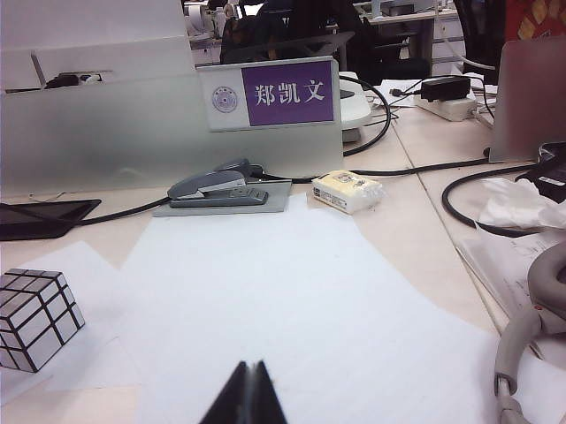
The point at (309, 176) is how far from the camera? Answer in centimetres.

~60.9 centimetres

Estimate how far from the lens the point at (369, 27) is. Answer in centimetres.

~328.6 centimetres

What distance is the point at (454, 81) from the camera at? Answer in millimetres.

~764 millimetres

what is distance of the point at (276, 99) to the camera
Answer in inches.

~21.8 inches

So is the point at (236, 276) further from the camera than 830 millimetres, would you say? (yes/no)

No

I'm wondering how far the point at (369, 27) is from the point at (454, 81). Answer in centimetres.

~283.3 centimetres

